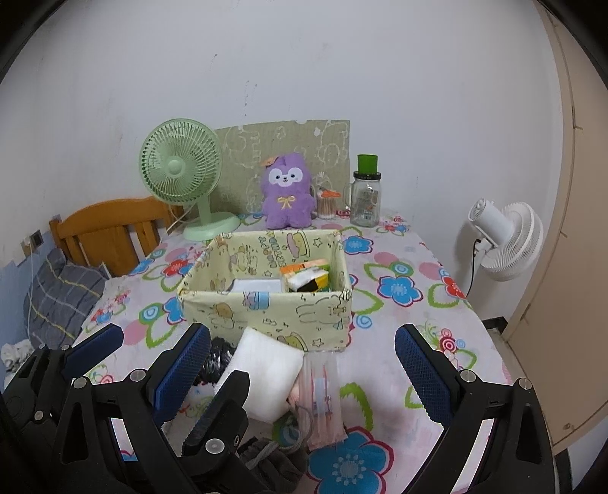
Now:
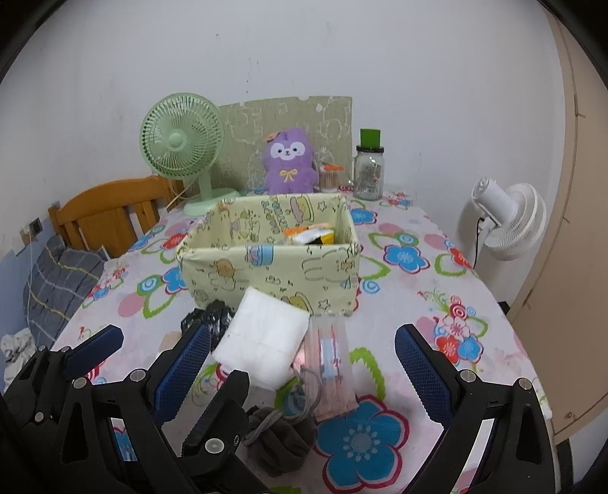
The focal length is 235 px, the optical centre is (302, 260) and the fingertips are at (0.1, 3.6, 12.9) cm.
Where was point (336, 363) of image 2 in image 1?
[327, 401]
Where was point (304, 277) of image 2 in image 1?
[298, 320]
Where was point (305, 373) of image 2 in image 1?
[299, 409]
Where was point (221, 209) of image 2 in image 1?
[219, 244]
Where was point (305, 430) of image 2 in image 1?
[298, 460]
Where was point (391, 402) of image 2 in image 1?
[378, 433]
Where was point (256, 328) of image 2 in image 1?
[254, 365]
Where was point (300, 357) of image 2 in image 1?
[294, 393]
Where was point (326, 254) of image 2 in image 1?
[319, 300]
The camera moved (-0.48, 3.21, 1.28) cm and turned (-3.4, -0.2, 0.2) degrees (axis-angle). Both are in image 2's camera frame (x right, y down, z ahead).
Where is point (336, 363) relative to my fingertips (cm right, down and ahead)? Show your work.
Same point in image 1: (327, 401)
Lens distortion: too large to triangulate
Estimated depth ≈ 18.1 cm
Right of the camera ≈ 2.9 cm
Down from the camera ≈ 8.6 cm
From the fingertips = (right, down, depth) - fingertips = (2.9, 8.6, 18.1) - (0.1, 3.6, 12.9) = (2.8, 5.0, 5.2) cm
Between the fingers? no
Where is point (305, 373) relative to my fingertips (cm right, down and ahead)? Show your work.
Same point in image 1: (299, 409)
Lens distortion: too large to triangulate
Estimated depth ≈ 18.4 cm
Right of the camera ≈ 0.3 cm
Down from the camera ≈ 9.7 cm
From the fingertips = (right, down, depth) - fingertips = (0.3, 9.7, 18.4) - (0.1, 3.6, 12.9) = (0.2, 6.1, 5.5) cm
Between the fingers? no
